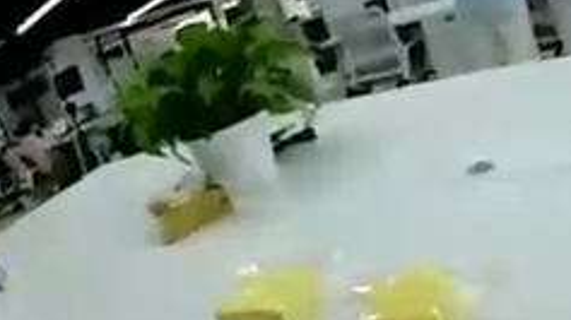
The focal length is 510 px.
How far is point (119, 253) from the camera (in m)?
0.908
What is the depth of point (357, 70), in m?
3.772
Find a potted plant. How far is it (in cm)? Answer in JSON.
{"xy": [205, 95], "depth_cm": 78.2}
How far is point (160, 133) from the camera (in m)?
0.890
